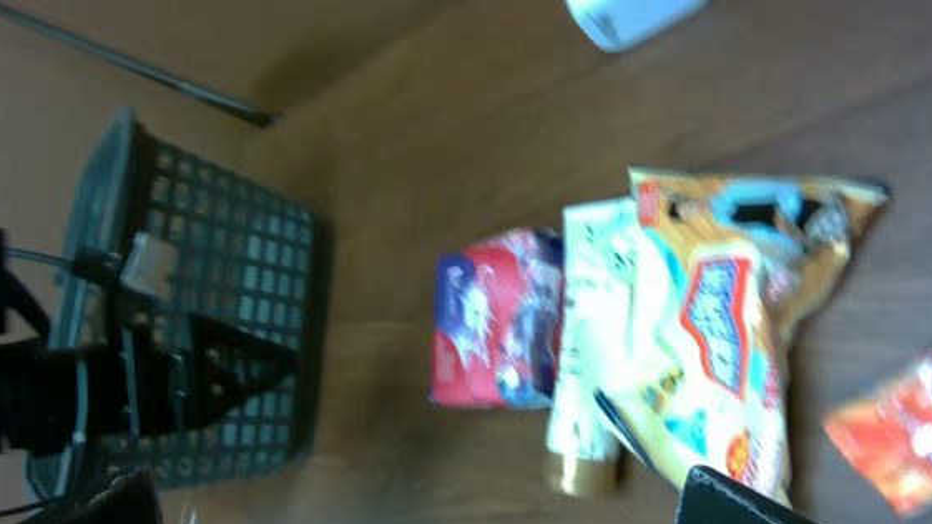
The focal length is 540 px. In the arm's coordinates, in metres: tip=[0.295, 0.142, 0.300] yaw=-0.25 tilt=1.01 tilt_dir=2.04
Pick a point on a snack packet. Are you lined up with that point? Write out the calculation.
Snack packet: pixel (891, 430)
Where the gripper would land if lowered straight down: (822, 459)
Gap right in the picture: about 0.035 m
Gap up in the picture: about 0.015 m
Picture right, in the arm's axes = (cos(yaw), sin(yaw)) = (cos(-0.25), sin(-0.25)) = (0.969, -0.247)
Picture up, in the arm's axes = (-sin(yaw), cos(yaw)) = (0.247, 0.969)
Move = gap right * picture right + gap up * picture up = 0.035 * (0.969, -0.247) + 0.015 * (0.247, 0.969) = (0.038, 0.006) m
Goal = tip + move = (0.295, 0.142) + (0.038, 0.006) = (0.333, 0.148) m
Length of the move = sqrt(0.038^2 + 0.006^2) = 0.038 m
Lined up (within 0.02 m)? 0.038 >= 0.02, so no
